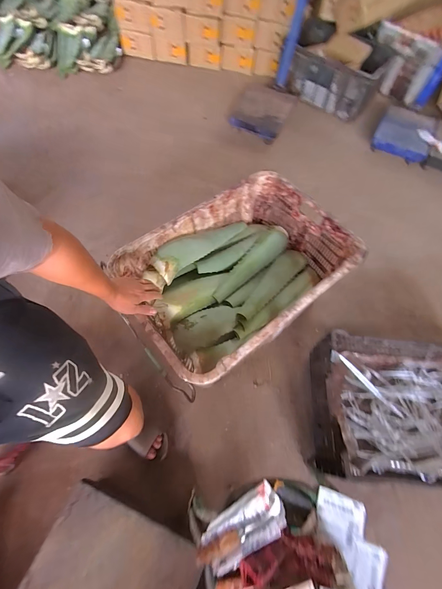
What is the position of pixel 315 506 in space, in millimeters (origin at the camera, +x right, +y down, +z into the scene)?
(192, 432, 566)

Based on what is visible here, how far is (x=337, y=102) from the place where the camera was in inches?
73.72

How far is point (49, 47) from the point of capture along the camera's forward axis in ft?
6.506

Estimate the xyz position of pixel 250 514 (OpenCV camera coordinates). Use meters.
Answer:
(0.058, 0.435, 0.550)

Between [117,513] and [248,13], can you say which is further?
[248,13]

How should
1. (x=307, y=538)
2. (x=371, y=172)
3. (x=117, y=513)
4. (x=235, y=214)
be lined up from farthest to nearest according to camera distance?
(x=371, y=172) > (x=235, y=214) > (x=117, y=513) > (x=307, y=538)

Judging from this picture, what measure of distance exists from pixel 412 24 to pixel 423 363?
2180mm

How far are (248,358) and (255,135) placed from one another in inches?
54.09

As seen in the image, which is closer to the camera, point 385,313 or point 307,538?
point 307,538

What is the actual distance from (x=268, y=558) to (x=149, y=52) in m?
2.680

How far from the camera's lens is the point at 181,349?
33.45 inches

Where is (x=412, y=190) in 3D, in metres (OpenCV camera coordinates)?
(1.081, -0.589, 1.570)

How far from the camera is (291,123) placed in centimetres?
182.2

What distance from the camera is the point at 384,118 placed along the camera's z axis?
5.660 feet

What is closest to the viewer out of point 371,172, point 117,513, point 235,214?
point 117,513

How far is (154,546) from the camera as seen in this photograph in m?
0.722

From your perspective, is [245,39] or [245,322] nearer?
[245,322]

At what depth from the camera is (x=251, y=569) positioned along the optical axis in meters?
0.494

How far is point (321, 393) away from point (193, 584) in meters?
0.646

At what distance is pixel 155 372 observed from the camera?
104.6 cm

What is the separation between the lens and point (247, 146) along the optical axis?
1.659 m

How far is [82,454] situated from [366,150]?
2.177m

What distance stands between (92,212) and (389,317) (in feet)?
4.749
